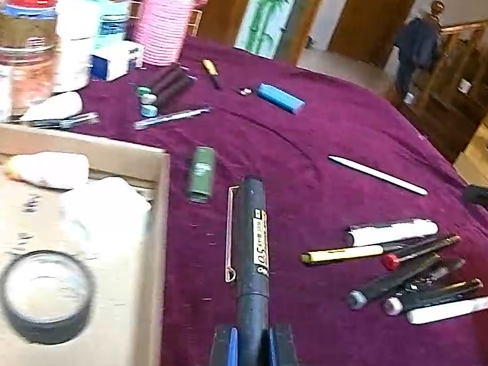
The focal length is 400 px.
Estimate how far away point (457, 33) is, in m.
2.826
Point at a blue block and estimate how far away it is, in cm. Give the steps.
Position in the image: (278, 98)
Endpoints: (257, 87), (301, 109)
Apparent size = sqrt((301 - 257)^2 + (109 - 87)^2) = 49 px
Real size: about 7.7 cm
Depth = focal length * real size / apparent size = 400 * 7.7 / 49 = 62.9 cm
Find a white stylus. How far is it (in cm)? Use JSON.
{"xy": [377, 173], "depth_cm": 51.4}
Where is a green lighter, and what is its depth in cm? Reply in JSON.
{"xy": [203, 173], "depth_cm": 36.4}
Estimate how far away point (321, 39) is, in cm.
458.6
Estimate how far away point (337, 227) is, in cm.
38.8
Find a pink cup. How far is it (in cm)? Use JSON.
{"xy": [166, 19], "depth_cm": 51.9}
